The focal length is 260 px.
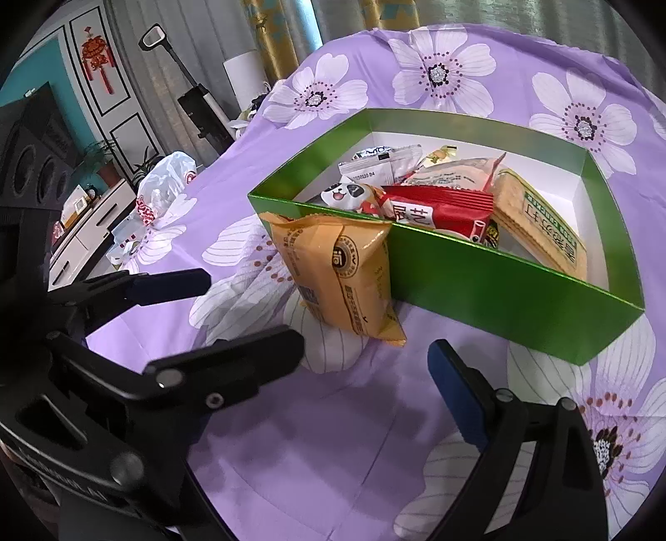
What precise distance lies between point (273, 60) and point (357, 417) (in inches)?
51.06

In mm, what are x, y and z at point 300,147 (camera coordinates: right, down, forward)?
(-55, -202, 377)

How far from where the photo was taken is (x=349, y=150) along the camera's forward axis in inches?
10.61

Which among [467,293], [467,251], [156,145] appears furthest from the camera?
[156,145]

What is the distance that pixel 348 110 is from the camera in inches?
18.52

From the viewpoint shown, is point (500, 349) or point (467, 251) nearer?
point (467, 251)

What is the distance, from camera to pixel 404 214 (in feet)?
0.465

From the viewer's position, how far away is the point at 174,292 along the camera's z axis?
0.459 ft

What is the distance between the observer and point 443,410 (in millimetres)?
119

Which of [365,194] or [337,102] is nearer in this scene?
[365,194]

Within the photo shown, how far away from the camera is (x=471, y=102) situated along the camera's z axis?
1.146ft

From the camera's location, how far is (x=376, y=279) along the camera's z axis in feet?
0.415

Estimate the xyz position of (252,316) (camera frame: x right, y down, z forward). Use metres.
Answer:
(-0.065, 0.035, 0.195)

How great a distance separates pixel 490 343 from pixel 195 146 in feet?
6.934

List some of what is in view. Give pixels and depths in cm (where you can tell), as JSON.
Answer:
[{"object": "red packet", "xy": [437, 212], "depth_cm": 12.6}, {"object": "white plastic bag", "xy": [167, 183], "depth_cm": 62.7}, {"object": "orange snack packet", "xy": [341, 266], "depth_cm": 12.0}, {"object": "panda packet", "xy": [346, 194], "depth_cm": 16.9}, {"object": "stand", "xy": [196, 104], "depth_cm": 92.7}, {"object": "white cabinet", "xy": [83, 233]}]

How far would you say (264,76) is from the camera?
0.855 meters

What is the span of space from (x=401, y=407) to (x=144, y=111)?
261.3cm

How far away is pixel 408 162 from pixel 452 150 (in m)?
0.057
